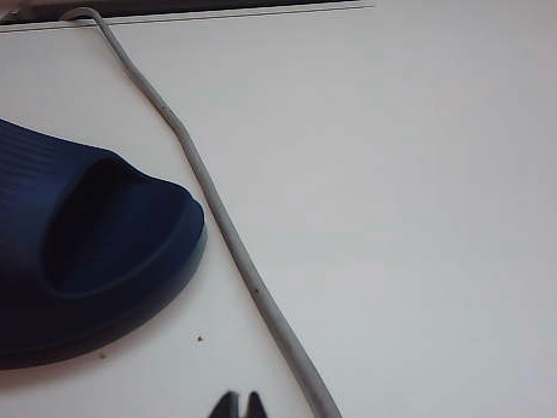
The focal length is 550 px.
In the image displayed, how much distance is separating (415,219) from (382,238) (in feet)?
0.07

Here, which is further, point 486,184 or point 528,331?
point 486,184

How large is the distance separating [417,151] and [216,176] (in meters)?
0.12

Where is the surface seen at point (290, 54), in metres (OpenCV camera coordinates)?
(0.010, -0.130, 0.459)

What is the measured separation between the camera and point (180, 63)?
0.47 metres

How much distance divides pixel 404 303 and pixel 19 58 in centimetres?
43.2

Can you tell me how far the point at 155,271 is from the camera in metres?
0.25

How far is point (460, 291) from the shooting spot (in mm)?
250

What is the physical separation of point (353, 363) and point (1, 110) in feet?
1.15

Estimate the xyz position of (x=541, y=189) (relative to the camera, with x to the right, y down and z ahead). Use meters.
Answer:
(0.143, -0.011, 0.296)

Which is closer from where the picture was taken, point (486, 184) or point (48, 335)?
point (48, 335)

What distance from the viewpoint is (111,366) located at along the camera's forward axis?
0.24m

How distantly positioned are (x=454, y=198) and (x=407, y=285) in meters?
0.07

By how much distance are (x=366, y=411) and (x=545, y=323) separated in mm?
86

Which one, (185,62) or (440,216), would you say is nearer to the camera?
(440,216)

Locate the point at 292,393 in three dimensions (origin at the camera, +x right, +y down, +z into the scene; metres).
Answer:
(0.006, 0.073, 0.222)

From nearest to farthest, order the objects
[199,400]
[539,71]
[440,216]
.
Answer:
1. [199,400]
2. [440,216]
3. [539,71]

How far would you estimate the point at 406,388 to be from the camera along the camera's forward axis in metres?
0.22

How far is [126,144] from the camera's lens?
0.38m

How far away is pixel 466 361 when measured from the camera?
0.728 feet

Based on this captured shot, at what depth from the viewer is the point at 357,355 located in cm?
23.1

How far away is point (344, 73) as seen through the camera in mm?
424

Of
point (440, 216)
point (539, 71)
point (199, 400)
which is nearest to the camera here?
point (199, 400)
